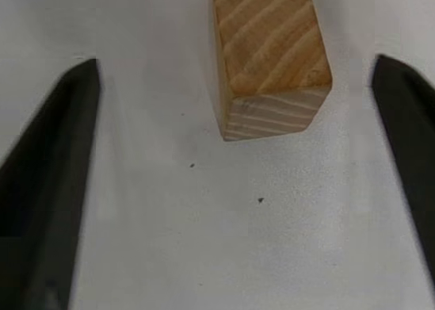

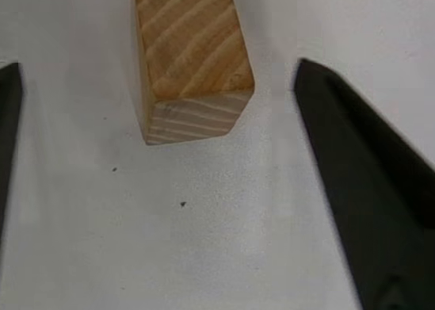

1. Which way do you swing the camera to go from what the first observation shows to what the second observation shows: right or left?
Right
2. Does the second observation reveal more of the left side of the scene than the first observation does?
No
